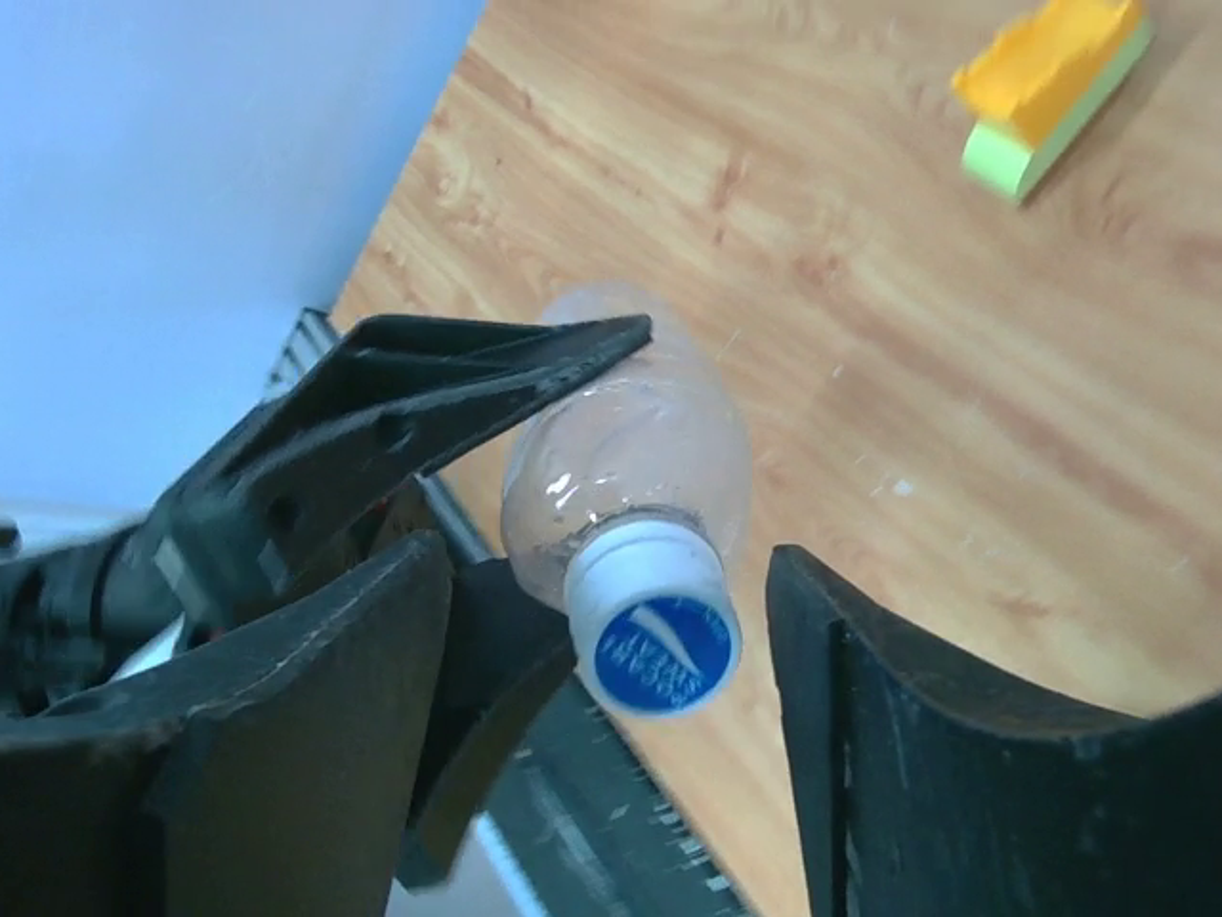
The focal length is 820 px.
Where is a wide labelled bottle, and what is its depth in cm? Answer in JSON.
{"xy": [631, 459], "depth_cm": 17.6}
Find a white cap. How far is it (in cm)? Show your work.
Position in the image: (653, 621)
Edge pixels: (631, 523), (673, 715)
Size in pixels = sqrt((673 - 631)^2 + (715 - 523)^2) = 197 px
True size ≈ 3.5 cm
Depth = focal length * true size / size in pixels = 820 * 3.5 / 197 = 14.6 cm
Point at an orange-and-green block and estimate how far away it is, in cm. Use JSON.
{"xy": [1041, 81], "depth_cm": 31.9}
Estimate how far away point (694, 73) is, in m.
0.51
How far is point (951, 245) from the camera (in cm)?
39.1
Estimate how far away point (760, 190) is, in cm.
46.4
